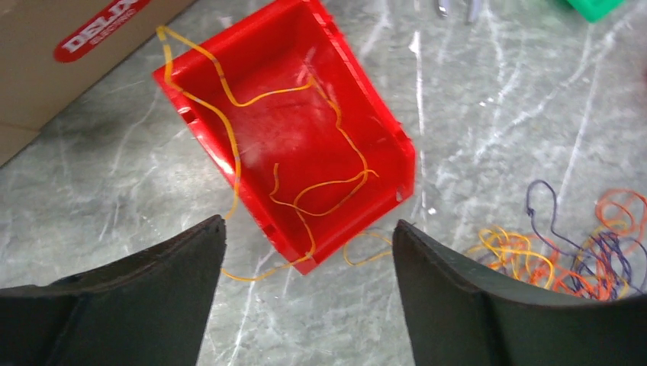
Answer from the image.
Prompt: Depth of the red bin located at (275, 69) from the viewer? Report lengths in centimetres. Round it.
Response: 28 centimetres

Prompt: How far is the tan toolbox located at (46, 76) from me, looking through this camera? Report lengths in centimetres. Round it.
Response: 21 centimetres

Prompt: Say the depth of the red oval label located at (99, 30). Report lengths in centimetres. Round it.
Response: 21 centimetres

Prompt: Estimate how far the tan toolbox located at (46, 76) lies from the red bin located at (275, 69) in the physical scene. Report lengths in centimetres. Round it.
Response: 16 centimetres

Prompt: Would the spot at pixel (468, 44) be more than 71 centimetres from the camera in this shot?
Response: no

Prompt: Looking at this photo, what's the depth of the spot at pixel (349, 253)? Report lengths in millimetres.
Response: 312 millimetres

